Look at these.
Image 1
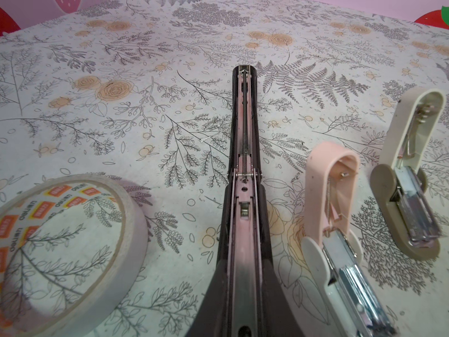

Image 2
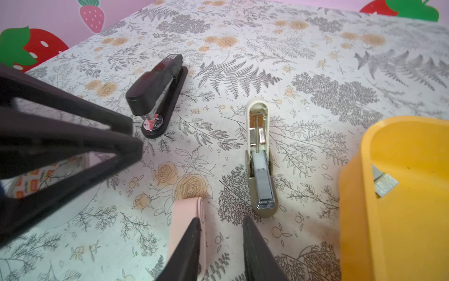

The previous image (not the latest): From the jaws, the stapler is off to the right as seen in the photo.
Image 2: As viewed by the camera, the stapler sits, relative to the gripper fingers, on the left.
